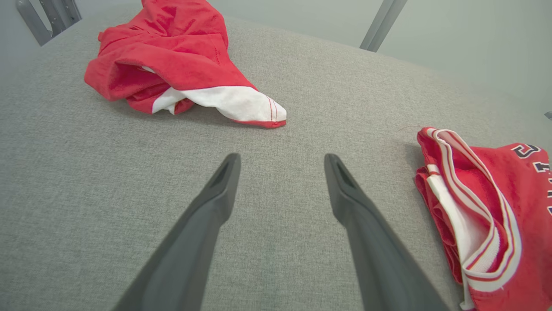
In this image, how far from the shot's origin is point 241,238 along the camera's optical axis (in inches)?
6.89

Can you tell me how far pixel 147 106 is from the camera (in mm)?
196

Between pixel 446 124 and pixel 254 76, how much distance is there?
0.299 m

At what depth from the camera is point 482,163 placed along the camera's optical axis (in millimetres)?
219

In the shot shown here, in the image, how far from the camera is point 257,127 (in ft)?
0.766

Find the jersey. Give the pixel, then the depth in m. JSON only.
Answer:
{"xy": [474, 207], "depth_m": 0.193}

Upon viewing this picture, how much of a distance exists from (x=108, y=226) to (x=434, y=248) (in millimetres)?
296

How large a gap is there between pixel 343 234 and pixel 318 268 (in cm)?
3.8

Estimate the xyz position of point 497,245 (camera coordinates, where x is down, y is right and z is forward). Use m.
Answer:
(0.089, 0.202, 0.180)

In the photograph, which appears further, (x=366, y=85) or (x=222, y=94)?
(x=366, y=85)

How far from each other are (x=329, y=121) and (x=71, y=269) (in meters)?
0.274

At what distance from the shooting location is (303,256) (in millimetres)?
178

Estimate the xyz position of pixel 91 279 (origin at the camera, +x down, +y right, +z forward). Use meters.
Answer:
(0.094, -0.132, 0.142)

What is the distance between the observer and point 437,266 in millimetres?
196

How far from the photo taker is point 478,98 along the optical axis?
1.340 ft

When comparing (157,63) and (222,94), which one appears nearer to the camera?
(157,63)

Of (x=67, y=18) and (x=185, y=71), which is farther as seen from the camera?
(x=67, y=18)

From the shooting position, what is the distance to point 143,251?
0.157 metres

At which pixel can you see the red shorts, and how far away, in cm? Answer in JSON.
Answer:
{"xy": [181, 56], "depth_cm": 18.5}
